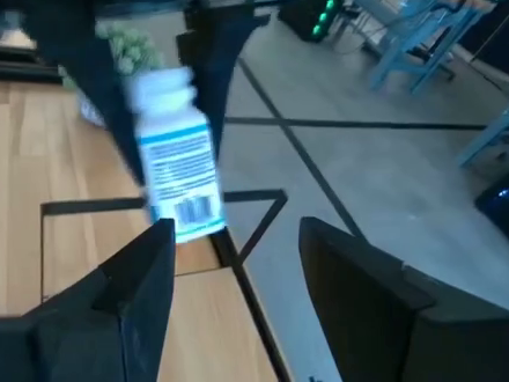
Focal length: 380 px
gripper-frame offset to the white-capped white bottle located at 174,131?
left 25 mm, up 12 mm, forward 75 mm
